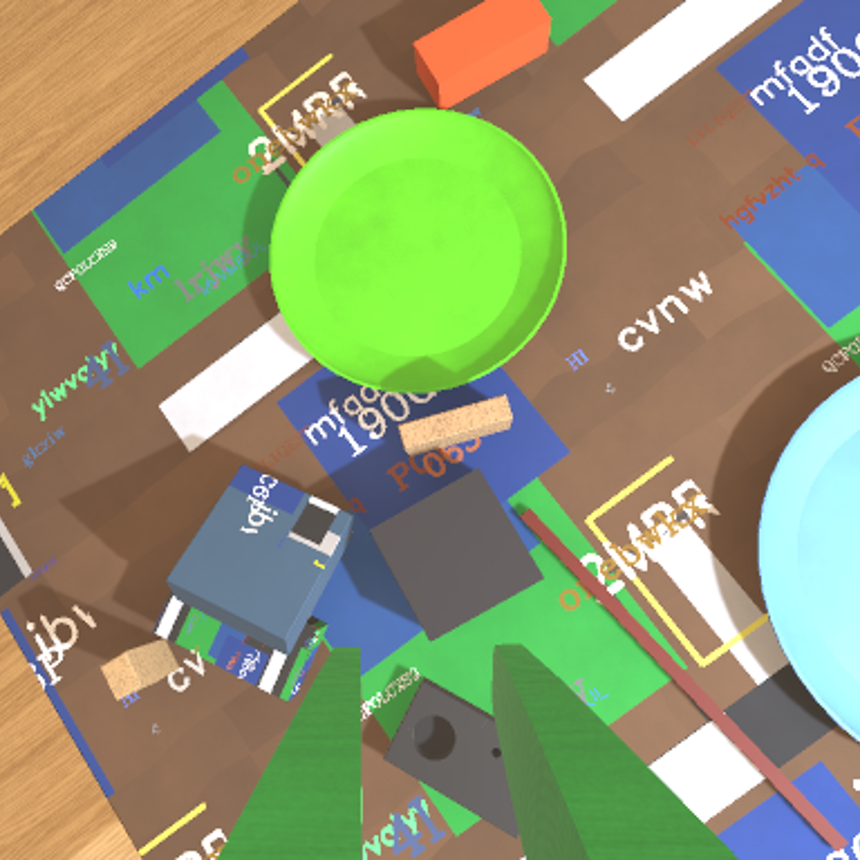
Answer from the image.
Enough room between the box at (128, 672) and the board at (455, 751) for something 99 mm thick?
yes
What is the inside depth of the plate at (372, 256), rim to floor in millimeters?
14 mm
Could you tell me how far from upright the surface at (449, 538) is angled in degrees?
90 degrees
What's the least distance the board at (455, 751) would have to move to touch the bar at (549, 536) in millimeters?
84 mm
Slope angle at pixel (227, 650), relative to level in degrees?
0 degrees
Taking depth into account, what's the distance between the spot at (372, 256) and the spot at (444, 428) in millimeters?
146 mm
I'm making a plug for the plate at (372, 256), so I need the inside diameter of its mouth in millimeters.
198 mm
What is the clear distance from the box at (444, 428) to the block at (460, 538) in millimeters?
23 mm
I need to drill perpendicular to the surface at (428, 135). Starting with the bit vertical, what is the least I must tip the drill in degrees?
25 degrees
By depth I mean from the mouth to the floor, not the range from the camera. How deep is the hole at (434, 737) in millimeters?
12 mm
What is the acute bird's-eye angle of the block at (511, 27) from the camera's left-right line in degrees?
28 degrees
